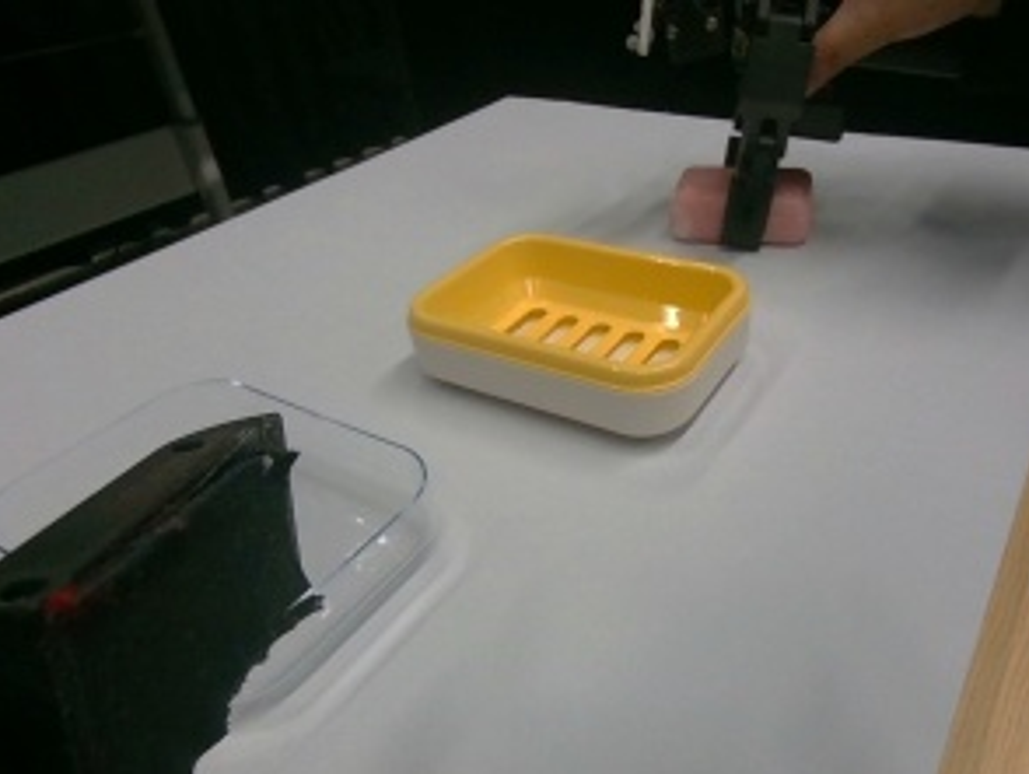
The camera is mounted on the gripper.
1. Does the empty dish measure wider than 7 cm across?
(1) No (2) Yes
2
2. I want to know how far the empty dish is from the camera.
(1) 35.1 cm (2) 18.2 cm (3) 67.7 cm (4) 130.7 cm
1
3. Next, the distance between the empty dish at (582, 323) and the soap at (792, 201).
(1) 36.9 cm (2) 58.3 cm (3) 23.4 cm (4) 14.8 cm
4
